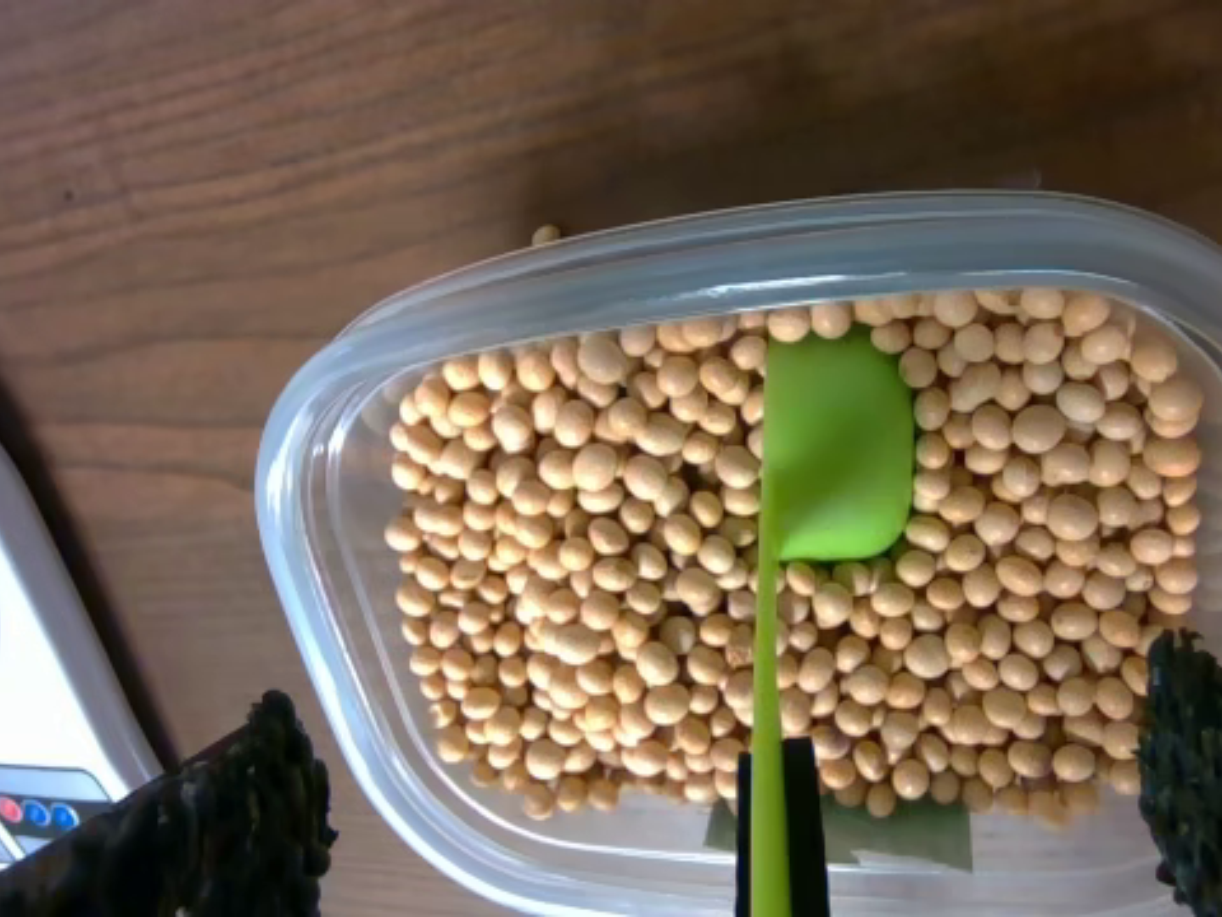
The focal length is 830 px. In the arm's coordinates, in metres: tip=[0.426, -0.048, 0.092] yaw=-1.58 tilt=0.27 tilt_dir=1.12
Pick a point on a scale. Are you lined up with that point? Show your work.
Scale: pixel (21, 747)
Spot straight below the gripper: (774, 566)
Gap right in the image ≈ -0.254 m
Gap up in the image ≈ -0.115 m
Image right, in the arm's axes = (cos(yaw), sin(yaw)) = (cos(-1.58), sin(-1.58)) = (-0.009, -1.000)
Image up, in the arm's axes = (-sin(yaw), cos(yaw)) = (1.000, -0.009)
Move = gap right × image right + gap up × image up = -0.254 × (-0.009, -1.000) + (-0.115) × (1.000, -0.009) = (-0.113, 0.255) m
New position = tip + move = (0.426, -0.048) + (-0.113, 0.255) = (0.313, 0.207) m
Distance to move = √((-0.113)² + 0.255²) = 0.279 m
Lined up (within 0.02 m)? 0.279 ≥ 0.02, so no
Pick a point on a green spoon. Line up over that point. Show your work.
Green spoon: pixel (836, 500)
Spot straight below the gripper: (774, 566)
Gap right in the image ≈ 0.011 m
Gap up in the image ≈ 0.014 m
Image right, in the arm's axes = (cos(yaw), sin(yaw)) = (cos(-1.58), sin(-1.58)) = (-0.009, -1.000)
Image up, in the arm's axes = (-sin(yaw), cos(yaw)) = (1.000, -0.009)
Move = gap right × image right + gap up × image up = 0.011 × (-0.009, -1.000) + 0.014 × (1.000, -0.009) = (0.014, -0.011) m
New position = tip + move = (0.426, -0.048) + (0.014, -0.011) = (0.440, -0.059) m
Distance to move = √(0.014² + (-0.011)²) = 0.018 m
Already lined up (within 0.02 m)? 0.018 < 0.02, so yes
